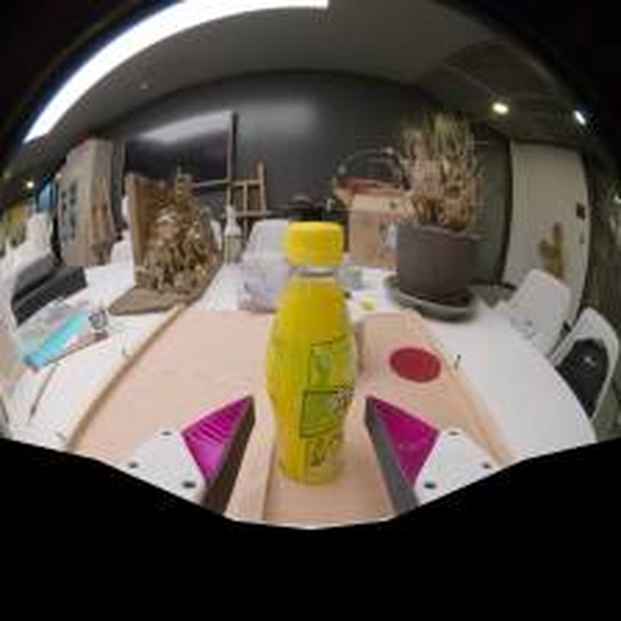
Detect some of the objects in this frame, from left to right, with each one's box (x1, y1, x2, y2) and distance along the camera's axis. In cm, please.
1. white chair: [108, 230, 133, 263], 145.3 cm
2. bronze sculpture: [111, 172, 222, 313], 58.1 cm
3. black television: [122, 111, 233, 189], 191.4 cm
4. wooden easel: [227, 164, 272, 247], 225.1 cm
5. white chair: [247, 219, 288, 252], 179.4 cm
6. yellow bottle: [266, 222, 358, 482], 12.8 cm
7. cardboard box: [349, 194, 408, 272], 81.1 cm
8. red round coaster: [391, 347, 441, 383], 36.4 cm
9. gray plant pot: [396, 222, 480, 305], 48.9 cm

